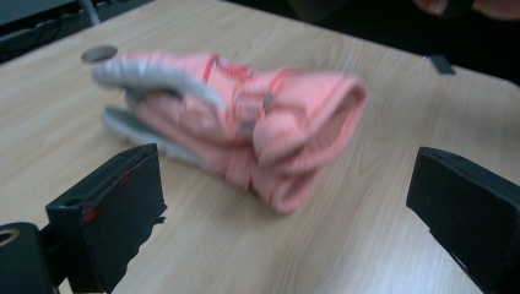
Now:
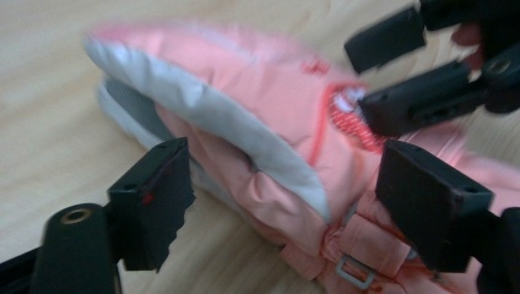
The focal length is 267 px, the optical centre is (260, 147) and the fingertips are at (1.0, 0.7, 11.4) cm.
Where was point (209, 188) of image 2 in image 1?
[175, 153]
